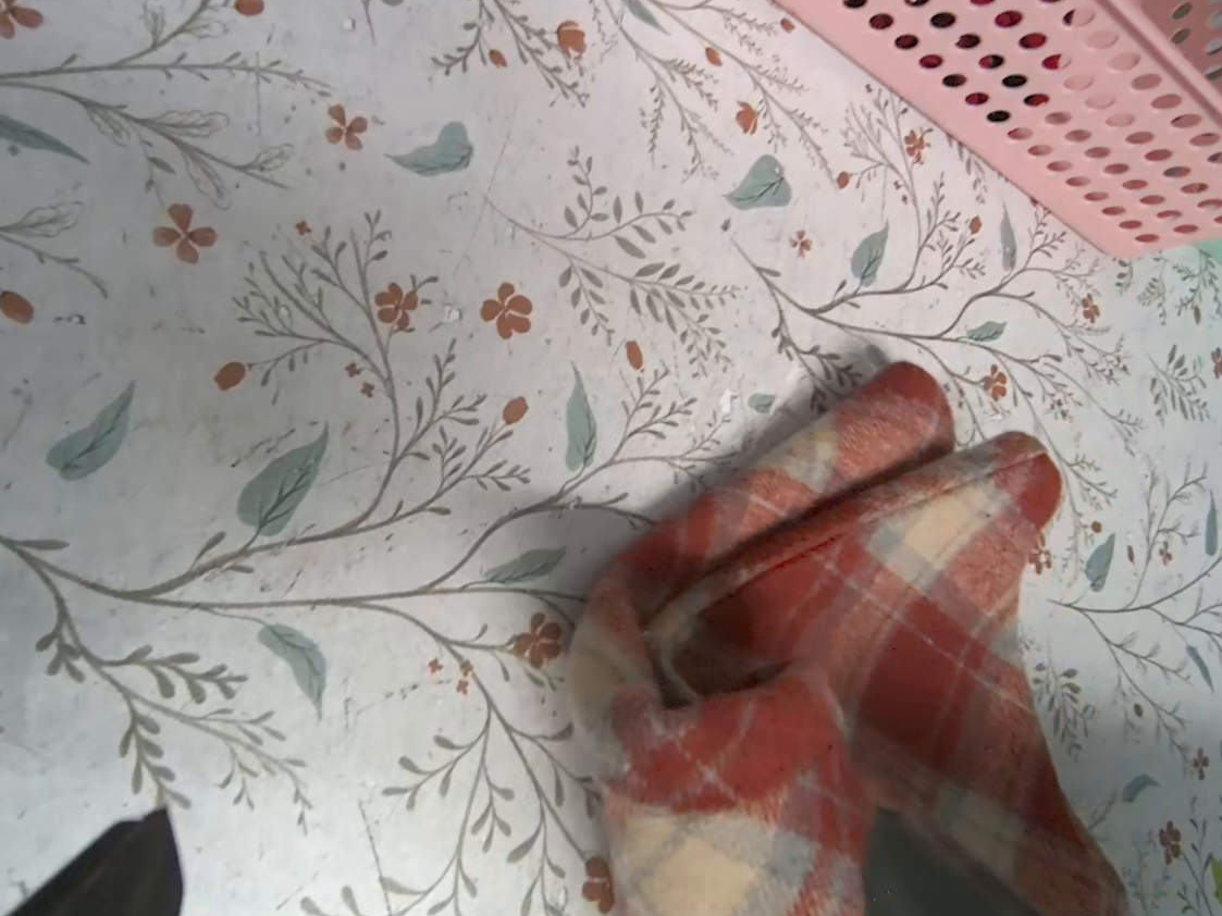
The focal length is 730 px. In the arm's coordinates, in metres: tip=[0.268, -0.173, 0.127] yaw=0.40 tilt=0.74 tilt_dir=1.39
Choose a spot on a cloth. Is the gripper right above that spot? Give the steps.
Cloth: pixel (764, 615)
Where the gripper would land: (323, 694)
Offset right in the picture ≈ 0.139 m
Offset up in the picture ≈ 0.015 m
Picture right, in the arm's axes = (cos(yaw), sin(yaw)) = (cos(0.40), sin(0.40)) = (0.921, 0.389)
Picture up, in the arm's axes = (-sin(yaw), cos(yaw)) = (-0.389, 0.921)
Move = offset right × picture right + offset up × picture up = 0.139 × (0.921, 0.389) + 0.015 × (-0.389, 0.921) = (0.122, 0.068) m
Target = tip + move = (0.268, -0.173) + (0.122, 0.068) = (0.390, -0.105) m
Length of the move = √(0.122² + 0.068²) = 0.140 m
Lined up (within 0.02 m)? 0.140 ≥ 0.02, so no
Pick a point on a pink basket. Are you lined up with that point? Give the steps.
Pink basket: pixel (1090, 39)
Where the gripper would land: (323, 694)
Offset right in the picture ≈ 0.253 m
Offset up in the picture ≈ 0.206 m
Picture right, in the arm's axes = (cos(yaw), sin(yaw)) = (cos(0.40), sin(0.40)) = (0.921, 0.389)
Picture up, in the arm's axes = (-sin(yaw), cos(yaw)) = (-0.389, 0.921)
Move = offset right × picture right + offset up × picture up = 0.253 × (0.921, 0.389) + 0.206 × (-0.389, 0.921) = (0.153, 0.288) m
Target = tip + move = (0.268, -0.173) + (0.153, 0.288) = (0.421, 0.115) m
Length of the move = √(0.153² + 0.288²) = 0.326 m
Lined up (within 0.02 m)? 0.326 ≥ 0.02, so no
